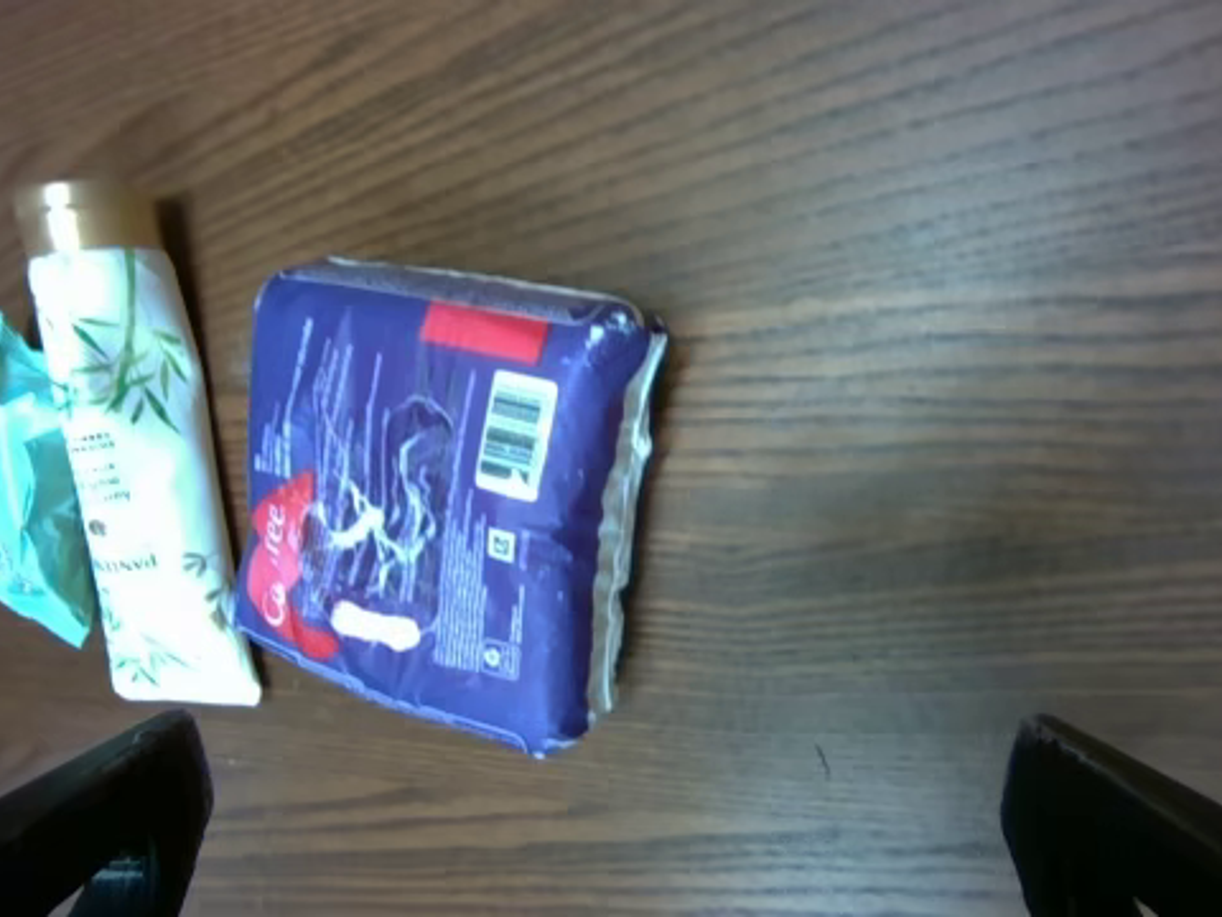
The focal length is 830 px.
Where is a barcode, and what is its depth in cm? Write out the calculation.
Pixel: (520, 393)
Opposite edges: (504, 496), (526, 378)
Apparent span = √((526 − 504)² + (496 − 378)²) = 120 px
Physical span ≈ 3.3 cm
Depth = focal length × physical span ÷ apparent span = 830 × 3.3 ÷ 120 = 22.8 cm
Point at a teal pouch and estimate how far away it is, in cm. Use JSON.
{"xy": [16, 546], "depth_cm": 34.6}
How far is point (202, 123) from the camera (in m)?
0.334
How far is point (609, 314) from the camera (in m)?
0.226
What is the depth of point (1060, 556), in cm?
22.9
